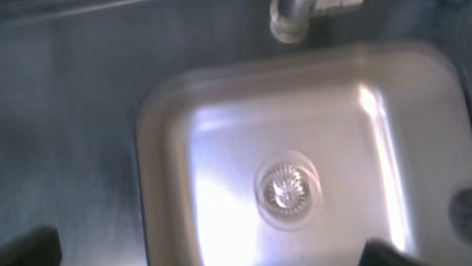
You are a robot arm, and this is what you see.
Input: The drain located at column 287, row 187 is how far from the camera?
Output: 40.2 centimeters
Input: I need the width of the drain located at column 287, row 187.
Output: 8.3 centimeters
